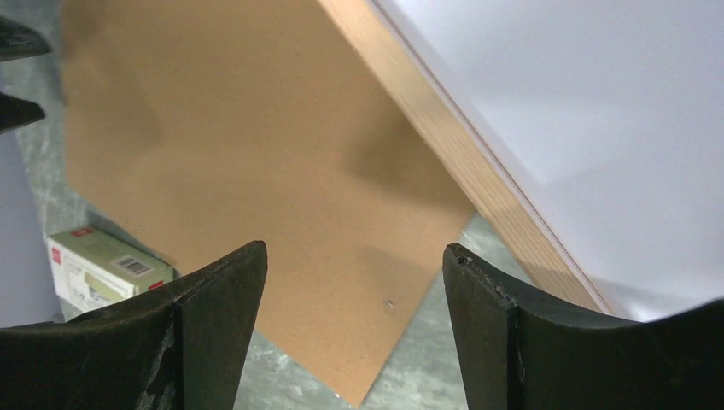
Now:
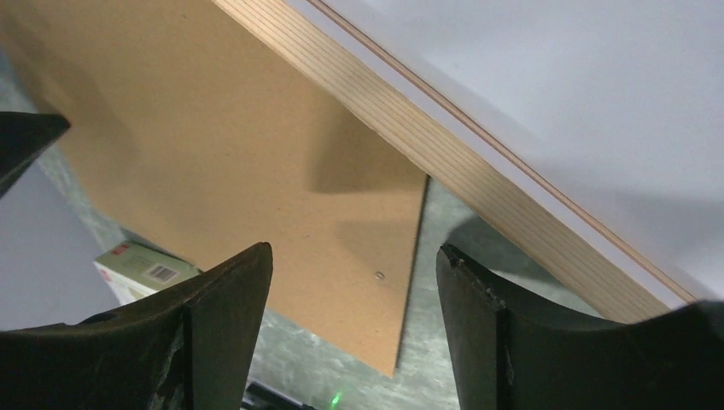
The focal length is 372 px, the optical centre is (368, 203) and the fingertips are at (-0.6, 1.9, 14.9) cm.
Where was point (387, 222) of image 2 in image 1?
[411, 253]
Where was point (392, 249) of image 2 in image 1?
[409, 281]
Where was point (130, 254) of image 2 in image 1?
[94, 240]
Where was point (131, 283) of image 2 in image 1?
[93, 268]
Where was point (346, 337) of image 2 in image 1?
[324, 361]
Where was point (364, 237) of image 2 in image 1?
[387, 266]
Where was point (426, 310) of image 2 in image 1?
[418, 342]
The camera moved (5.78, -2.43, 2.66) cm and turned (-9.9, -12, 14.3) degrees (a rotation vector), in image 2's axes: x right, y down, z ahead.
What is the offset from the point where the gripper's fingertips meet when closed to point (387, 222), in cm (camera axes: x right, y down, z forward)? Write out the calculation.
In image 1: (411, 253)
Lens distortion: small
Corrected for the turn = (411, 253) rotated by (9.9, 12, -14.3) degrees = (496, 167)
Disparity in x = 496 - 387 = 109 px
Pixels from centre = 496 - 368 = 128 px
Depth = (focal length × move right - pixels from centre × move ahead) / disparity = (372 × 5.78 - 128 × 2.66) / 109 = (2150.16 - 340.48) / 109 = 1809.68 / 109 = 16.6 cm
Right of the camera = (x - centre x) × depth / focal length = (387 - 368) × 16.6 / 372 = 0.8 cm
Down from the camera = (y - centre y) × depth / focal length = (222 - 203) × 16.6 / 372 = 0.8 cm
From the fingertips = (right, down, depth) - fingertips = (0.8, 0.8, 16.6) - (-0.6, 1.9, 14.9) = (1.4, -1.1, 1.7) cm
Between the fingers? no
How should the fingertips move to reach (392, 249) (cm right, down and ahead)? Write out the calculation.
In image 1: (409, 281)
Lens distortion: small
Corrected for the turn = (409, 281) rotated by (9.9, 12, -14.3) degrees = (500, 195)
Disparity in x = 500 - 392 = 108 px
Pixels from centre = 500 - 368 = 132 px
Depth = (focal length × move right - pixels from centre × move ahead) / disparity = (372 × 5.78 - 132 × 2.66) / 108 = (2150.16 - 351.12) / 108 = 1799.04 / 108 = 16.7 cm
Right of the camera = (x - centre x) × depth / focal length = (392 - 368) × 16.7 / 372 = 1.1 cm
Down from the camera = (y - centre y) × depth / focal length = (249 - 203) × 16.7 / 372 = 2.1 cm
From the fingertips = (right, down, depth) - fingertips = (1.1, 2.1, 16.7) - (-0.6, 1.9, 14.9) = (1.7, 0.2, 1.8) cm
Between the fingers? maybe
